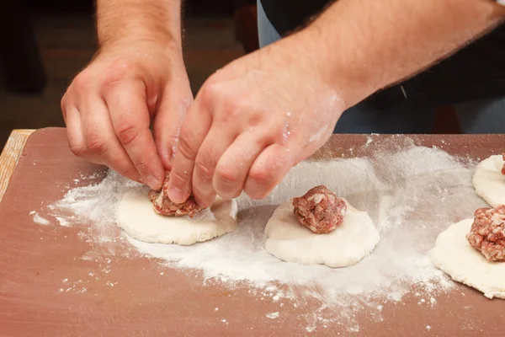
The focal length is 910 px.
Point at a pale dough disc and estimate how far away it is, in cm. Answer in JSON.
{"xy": [173, 226], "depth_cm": 75.2}
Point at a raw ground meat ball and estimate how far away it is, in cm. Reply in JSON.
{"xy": [320, 210], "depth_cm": 73.4}
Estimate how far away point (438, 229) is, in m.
0.760
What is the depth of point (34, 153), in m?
0.833
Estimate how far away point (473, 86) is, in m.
0.905
